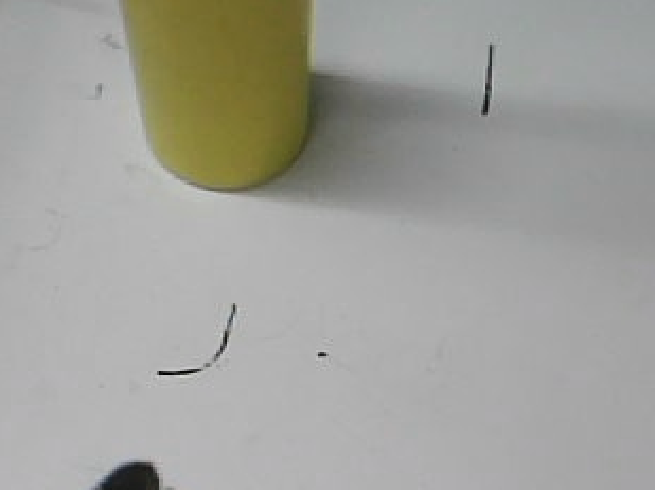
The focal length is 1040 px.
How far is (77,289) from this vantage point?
0.378m

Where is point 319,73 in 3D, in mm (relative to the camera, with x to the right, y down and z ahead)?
(-3, -71, 431)

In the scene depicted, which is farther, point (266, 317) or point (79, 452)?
point (266, 317)

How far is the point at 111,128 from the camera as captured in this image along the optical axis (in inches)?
16.26

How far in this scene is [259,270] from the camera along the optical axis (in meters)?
0.385

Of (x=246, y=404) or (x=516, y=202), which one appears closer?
(x=246, y=404)

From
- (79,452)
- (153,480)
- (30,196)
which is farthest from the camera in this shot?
(30,196)

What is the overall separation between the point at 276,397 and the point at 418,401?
1.93 inches

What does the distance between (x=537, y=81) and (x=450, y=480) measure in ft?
0.584

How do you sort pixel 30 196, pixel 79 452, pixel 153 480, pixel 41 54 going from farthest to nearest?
pixel 41 54, pixel 30 196, pixel 79 452, pixel 153 480

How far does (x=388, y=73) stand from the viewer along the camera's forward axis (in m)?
0.433

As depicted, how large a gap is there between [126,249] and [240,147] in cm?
5.6

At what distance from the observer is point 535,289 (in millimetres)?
385

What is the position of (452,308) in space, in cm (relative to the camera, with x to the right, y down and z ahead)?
(4.6, 2.3, 38.0)

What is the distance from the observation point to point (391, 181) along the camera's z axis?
40.7cm

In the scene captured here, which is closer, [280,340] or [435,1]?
[280,340]

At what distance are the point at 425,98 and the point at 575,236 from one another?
85 millimetres

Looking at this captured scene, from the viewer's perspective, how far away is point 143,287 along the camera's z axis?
1.245 ft

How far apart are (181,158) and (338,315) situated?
0.082 meters

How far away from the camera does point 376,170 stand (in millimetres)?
409

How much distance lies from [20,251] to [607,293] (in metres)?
0.215

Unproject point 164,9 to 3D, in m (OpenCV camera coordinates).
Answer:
(-0.048, -0.070, 0.316)

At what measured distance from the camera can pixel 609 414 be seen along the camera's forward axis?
0.361 meters
